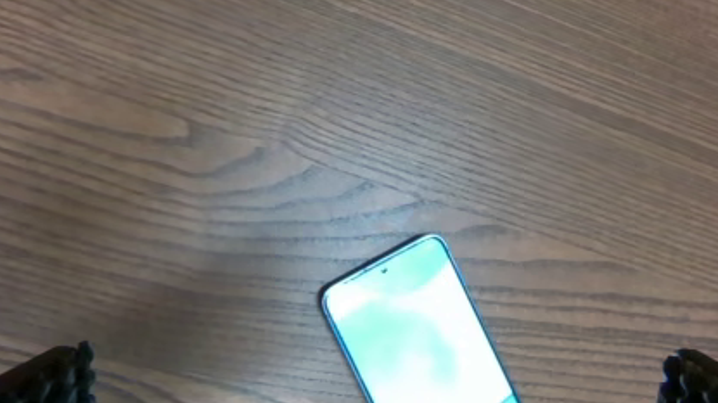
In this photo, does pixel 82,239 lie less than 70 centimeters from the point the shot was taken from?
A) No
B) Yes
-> B) Yes
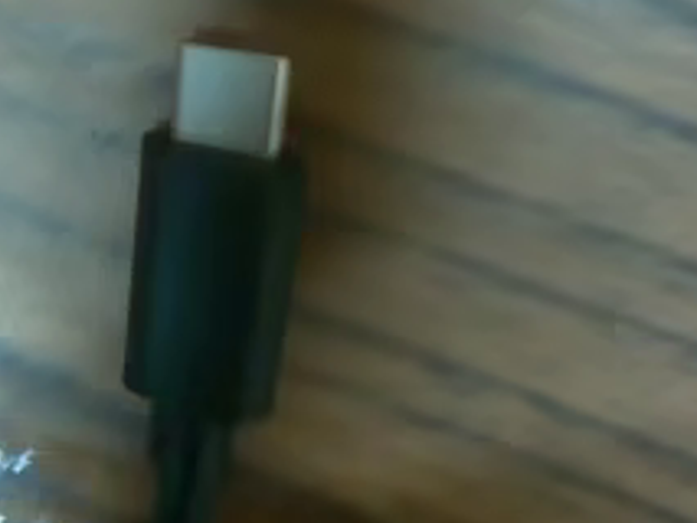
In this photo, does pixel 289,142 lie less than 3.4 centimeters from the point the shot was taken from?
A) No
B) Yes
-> A) No
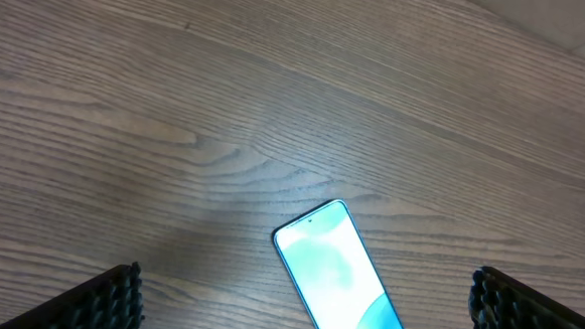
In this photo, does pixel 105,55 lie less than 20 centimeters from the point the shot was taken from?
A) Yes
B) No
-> B) No
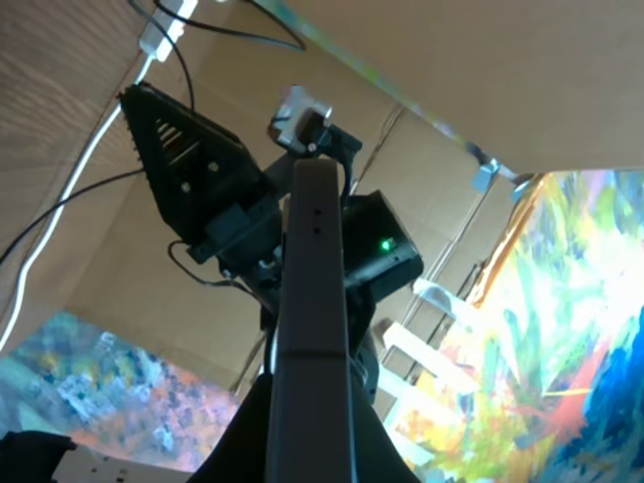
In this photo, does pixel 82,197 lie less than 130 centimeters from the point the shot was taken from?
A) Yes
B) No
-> A) Yes
